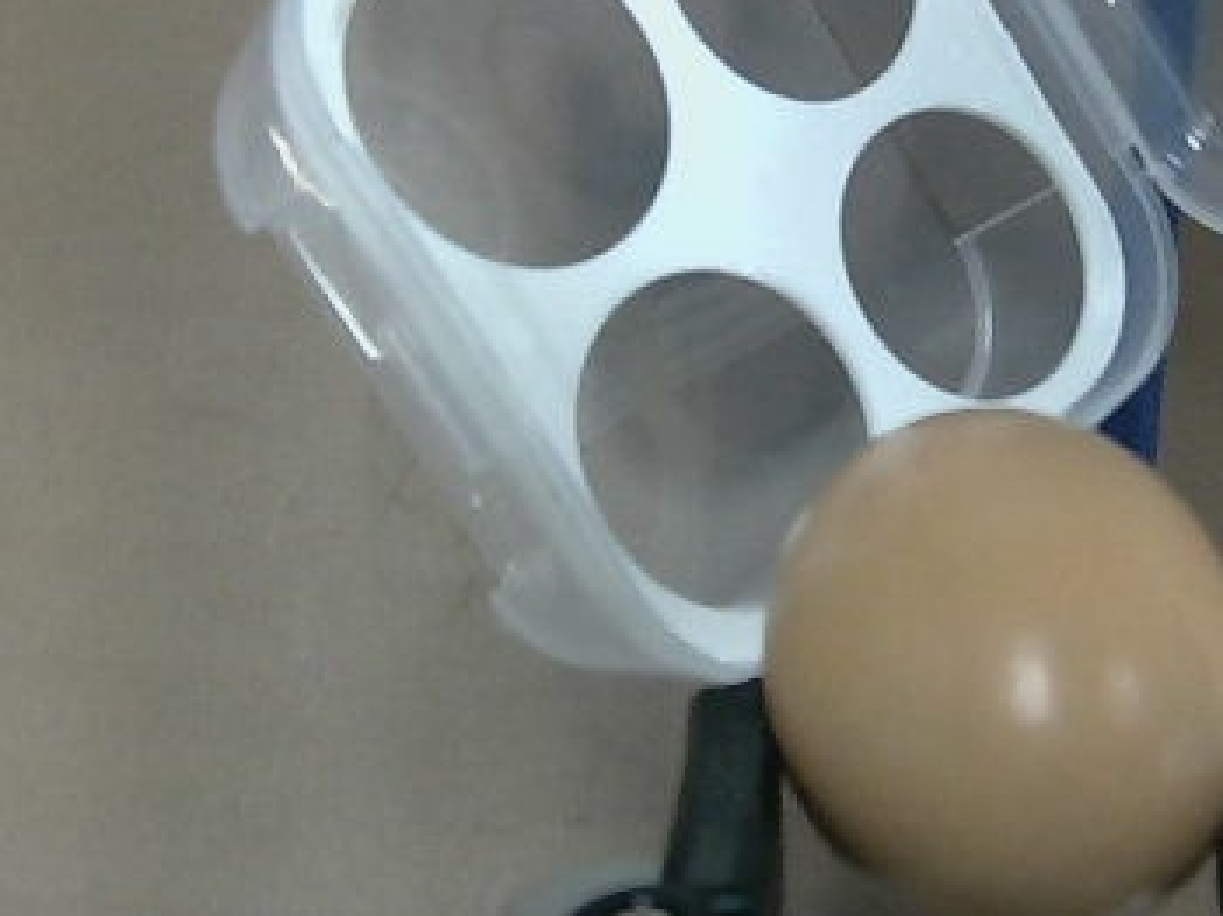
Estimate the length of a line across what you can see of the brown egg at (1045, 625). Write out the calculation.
Physical span ≈ 4.3 cm
Edge pixels: (882, 877), (1149, 467)
Span in pixels = sqrt((1149 - 882)^2 + (877 - 467)^2) = 489 px
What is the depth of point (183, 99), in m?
0.253
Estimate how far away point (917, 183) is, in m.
0.260
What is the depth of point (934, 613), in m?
0.132
